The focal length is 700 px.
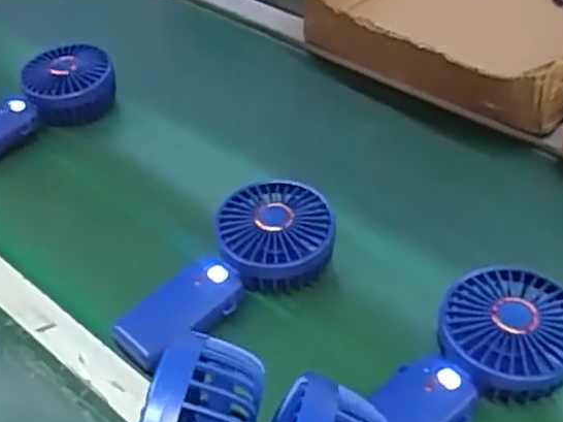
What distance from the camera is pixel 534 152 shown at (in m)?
0.646

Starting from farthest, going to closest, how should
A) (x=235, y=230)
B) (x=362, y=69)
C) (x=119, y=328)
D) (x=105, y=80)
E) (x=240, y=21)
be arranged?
1. (x=240, y=21)
2. (x=362, y=69)
3. (x=105, y=80)
4. (x=235, y=230)
5. (x=119, y=328)

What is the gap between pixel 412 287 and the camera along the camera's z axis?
54.6cm

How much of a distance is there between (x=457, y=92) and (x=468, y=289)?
0.254m

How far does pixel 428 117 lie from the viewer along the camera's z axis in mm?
692

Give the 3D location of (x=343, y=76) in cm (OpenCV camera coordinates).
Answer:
(6.3, -13.7, 74.7)

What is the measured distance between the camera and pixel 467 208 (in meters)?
0.600

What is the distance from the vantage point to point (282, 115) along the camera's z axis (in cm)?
75.7

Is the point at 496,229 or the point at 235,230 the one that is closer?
the point at 235,230

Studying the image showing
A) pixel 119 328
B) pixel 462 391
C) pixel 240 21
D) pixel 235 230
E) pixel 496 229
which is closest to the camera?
pixel 462 391

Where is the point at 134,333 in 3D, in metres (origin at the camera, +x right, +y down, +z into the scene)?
(-0.100, 0.084, 0.468)

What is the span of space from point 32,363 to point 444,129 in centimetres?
43.1

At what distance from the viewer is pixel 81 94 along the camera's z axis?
647mm

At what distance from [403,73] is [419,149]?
88 mm

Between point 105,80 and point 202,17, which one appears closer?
point 105,80

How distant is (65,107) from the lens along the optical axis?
2.141 ft

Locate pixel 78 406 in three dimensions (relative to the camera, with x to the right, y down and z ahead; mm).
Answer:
(-128, 123, 427)

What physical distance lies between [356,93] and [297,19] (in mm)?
133

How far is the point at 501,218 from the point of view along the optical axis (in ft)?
1.928

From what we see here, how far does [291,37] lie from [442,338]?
43.9cm

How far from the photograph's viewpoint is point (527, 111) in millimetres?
629

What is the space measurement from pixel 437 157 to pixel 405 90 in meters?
0.095

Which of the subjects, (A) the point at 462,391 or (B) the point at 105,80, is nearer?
(A) the point at 462,391
